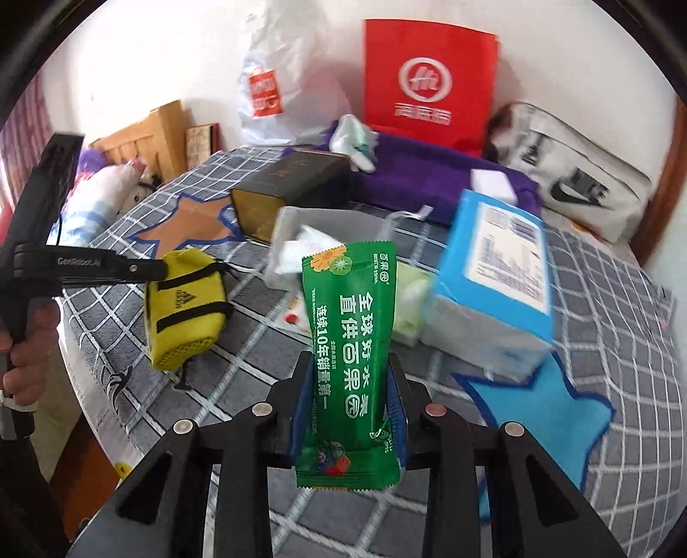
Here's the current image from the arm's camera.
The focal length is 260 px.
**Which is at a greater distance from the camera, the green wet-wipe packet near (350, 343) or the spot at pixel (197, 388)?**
the spot at pixel (197, 388)

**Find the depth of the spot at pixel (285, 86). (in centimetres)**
34.6 centimetres

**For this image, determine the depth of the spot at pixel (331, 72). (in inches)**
14.5 inches

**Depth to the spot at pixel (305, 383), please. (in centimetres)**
9.3 centimetres

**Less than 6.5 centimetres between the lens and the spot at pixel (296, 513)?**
no

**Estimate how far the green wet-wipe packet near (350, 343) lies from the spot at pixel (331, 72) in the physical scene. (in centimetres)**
50.5 centimetres

